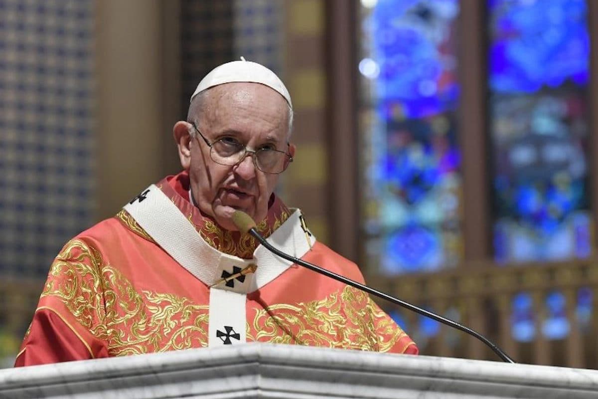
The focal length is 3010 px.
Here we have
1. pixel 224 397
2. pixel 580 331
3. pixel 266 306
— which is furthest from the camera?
pixel 580 331

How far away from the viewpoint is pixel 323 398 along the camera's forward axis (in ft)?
15.2

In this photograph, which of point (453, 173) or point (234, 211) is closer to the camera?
point (234, 211)

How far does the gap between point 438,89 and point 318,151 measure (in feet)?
2.44

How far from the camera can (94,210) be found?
1536cm

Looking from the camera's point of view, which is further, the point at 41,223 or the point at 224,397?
the point at 41,223

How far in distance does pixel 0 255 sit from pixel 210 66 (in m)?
1.96

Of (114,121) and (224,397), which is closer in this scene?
(224,397)

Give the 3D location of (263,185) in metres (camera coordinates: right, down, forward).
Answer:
(-0.08, -0.03, 6.79)

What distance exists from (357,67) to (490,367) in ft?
36.9

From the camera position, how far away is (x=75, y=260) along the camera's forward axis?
6.46m

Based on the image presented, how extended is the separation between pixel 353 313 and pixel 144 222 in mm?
543

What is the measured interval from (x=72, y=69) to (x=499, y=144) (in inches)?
93.3

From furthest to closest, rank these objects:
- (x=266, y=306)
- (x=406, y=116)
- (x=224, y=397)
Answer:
1. (x=406, y=116)
2. (x=266, y=306)
3. (x=224, y=397)

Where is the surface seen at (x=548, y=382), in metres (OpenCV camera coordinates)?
(0.39, 0.29, 4.74)

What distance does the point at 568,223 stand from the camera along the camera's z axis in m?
14.4

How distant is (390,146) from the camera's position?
50.8 feet

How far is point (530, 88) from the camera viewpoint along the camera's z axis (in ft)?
49.6

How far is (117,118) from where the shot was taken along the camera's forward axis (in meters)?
15.4

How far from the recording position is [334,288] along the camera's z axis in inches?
284

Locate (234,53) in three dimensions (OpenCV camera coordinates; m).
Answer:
(-0.35, -0.79, 16.37)

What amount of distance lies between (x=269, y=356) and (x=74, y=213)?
11.0m

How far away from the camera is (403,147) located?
1542 centimetres
